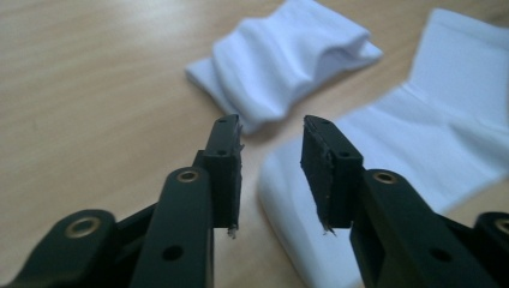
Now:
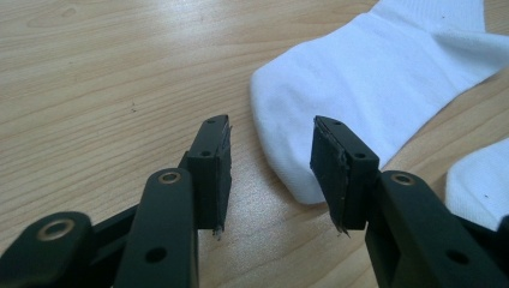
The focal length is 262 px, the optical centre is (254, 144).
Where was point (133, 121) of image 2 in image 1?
[34, 134]
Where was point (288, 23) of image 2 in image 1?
[172, 39]
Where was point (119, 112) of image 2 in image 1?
[23, 127]
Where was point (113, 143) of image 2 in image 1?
[16, 152]
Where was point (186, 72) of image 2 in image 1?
[81, 90]
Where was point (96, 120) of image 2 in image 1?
[3, 136]
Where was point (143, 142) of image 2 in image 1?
[41, 149]
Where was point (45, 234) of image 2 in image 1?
on the gripper
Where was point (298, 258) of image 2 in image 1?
hidden
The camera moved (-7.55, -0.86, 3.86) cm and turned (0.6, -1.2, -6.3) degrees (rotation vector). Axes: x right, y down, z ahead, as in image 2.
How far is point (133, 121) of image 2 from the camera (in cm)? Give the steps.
Match in image 1: (34, 134)
Lens distortion: small
Without the rotation = (34, 134) rotated by (-0.6, 1.2, 6.3) degrees = (46, 114)
Shift in x = 46 − 133 = -87 px
Pixels from centre = 46 − 254 = -208 px
Depth = (focal length × move right − pixels from centre × move ahead) ÷ shift = (262 × (-7.55) − (-208) × 3.86) ÷ (-87) = (-1978.1 − (-802.88)) ÷ (-87) = -1175.22 ÷ (-87) = 13.5 cm
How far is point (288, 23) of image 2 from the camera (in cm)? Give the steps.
Match in image 1: (172, 39)
Lens distortion: small
Without the rotation = (172, 39) rotated by (-0.6, 1.2, 6.3) degrees = (190, 35)
Shift in x = 190 − 288 = -98 px
Pixels from centre = 190 − 254 = -64 px
Depth = (focal length × move right − pixels from centre × move ahead) ÷ shift = (262 × (-7.55) − (-64) × 3.86) ÷ (-98) = (-1978.1 − (-247.04)) ÷ (-98) = -1731.06 ÷ (-98) = 17.7 cm
